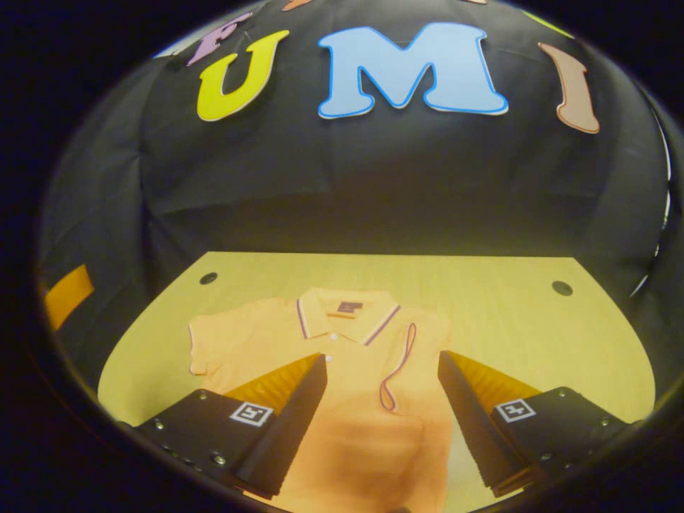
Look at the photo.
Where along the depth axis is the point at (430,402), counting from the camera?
19.3 centimeters
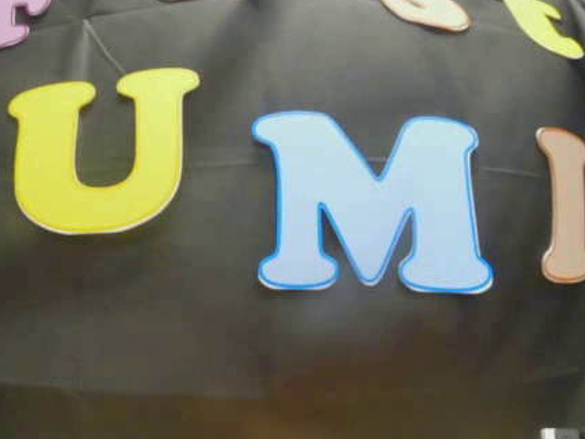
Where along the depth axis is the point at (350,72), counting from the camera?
81.7 centimeters
